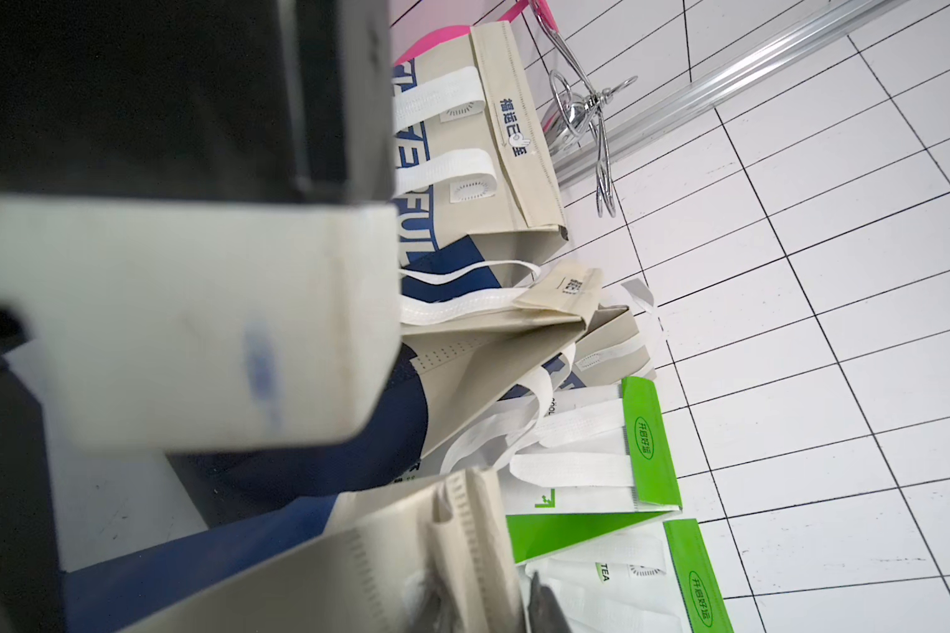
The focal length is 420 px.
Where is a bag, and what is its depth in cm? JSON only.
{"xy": [477, 185], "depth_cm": 29.4}
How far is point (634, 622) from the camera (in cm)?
34.1
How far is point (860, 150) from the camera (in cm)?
51.3
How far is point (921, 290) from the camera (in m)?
0.453
